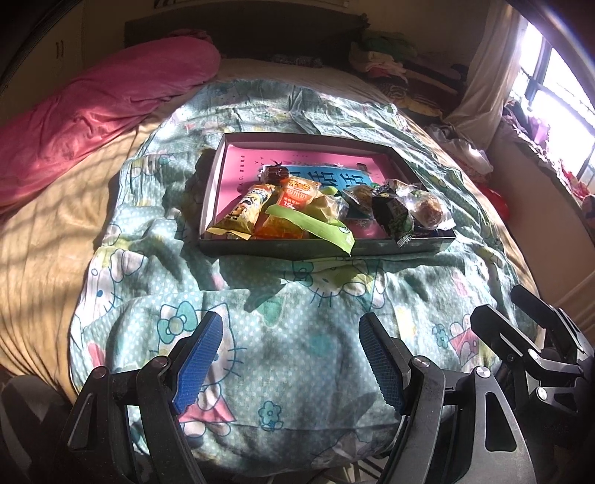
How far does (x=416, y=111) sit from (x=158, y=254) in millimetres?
1820

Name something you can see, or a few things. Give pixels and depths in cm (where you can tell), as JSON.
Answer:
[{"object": "cartoon-cat quilt", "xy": [298, 354], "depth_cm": 17.9}, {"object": "green packet", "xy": [316, 225], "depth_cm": 18.5}, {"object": "shallow grey box", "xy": [327, 248]}]

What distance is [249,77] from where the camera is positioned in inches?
30.22

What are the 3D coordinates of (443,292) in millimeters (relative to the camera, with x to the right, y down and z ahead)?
(183, 45, 234)

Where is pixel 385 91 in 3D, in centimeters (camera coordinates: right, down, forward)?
(63.7, -112.0, 119.0)

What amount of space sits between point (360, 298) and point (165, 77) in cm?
81.3

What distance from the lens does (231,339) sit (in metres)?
0.17

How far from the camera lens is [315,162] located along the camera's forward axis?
0.34 meters

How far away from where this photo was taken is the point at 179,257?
0.640 ft

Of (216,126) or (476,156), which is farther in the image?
(476,156)

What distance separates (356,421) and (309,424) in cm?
4.2

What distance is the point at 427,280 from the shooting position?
245mm

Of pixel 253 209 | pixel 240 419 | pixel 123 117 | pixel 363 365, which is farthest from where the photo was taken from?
pixel 123 117

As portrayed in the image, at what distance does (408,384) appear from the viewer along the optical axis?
0.211 ft

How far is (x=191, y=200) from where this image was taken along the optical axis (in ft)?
0.85

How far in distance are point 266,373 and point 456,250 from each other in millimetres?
306

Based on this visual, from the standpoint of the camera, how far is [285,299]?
203 millimetres

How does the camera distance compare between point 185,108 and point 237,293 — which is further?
point 185,108
